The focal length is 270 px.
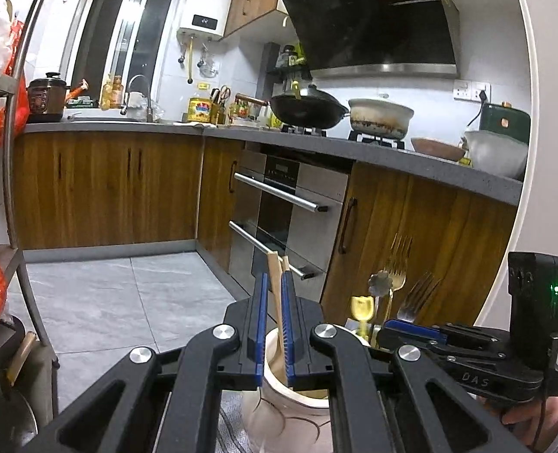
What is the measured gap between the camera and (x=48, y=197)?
99.4cm

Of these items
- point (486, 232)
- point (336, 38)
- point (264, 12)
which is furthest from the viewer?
point (264, 12)

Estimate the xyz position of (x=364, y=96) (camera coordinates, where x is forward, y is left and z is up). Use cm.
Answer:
(120.0, -44.6, 66.4)

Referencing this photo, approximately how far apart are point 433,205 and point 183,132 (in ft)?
4.228

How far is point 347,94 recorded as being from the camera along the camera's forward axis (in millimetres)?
1289

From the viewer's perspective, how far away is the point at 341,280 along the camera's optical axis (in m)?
0.705

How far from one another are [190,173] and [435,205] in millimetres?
1318

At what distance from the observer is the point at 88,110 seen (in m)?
1.359

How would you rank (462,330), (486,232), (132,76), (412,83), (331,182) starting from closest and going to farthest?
1. (462,330)
2. (486,232)
3. (331,182)
4. (412,83)
5. (132,76)

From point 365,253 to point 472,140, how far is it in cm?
38.7

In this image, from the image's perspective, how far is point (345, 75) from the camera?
48.58 inches

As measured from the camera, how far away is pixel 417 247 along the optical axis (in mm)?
518

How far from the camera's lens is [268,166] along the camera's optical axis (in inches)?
37.07

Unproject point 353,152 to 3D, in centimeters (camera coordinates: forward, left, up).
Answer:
(60.9, -18.0, 17.8)

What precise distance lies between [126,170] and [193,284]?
70.8 cm

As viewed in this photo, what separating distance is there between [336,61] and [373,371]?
1469 mm

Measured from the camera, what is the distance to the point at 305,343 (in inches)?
3.15

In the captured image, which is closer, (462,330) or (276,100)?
(462,330)

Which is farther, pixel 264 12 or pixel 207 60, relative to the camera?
pixel 207 60

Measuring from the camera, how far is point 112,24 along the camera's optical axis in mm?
1268

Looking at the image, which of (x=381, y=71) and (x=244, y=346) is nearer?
(x=244, y=346)

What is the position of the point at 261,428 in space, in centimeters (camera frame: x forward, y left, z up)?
(14.3, 1.1, -13.8)

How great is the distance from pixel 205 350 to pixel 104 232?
5.002 feet
